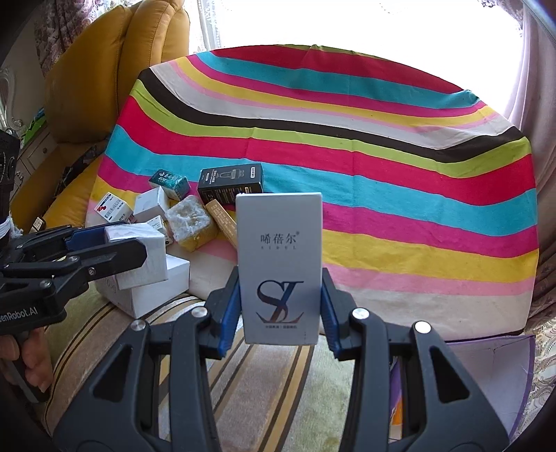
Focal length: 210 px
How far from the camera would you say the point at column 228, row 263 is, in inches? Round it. 9
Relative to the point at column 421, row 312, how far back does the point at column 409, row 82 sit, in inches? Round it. 10
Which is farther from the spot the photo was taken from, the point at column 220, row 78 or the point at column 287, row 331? point at column 220, row 78
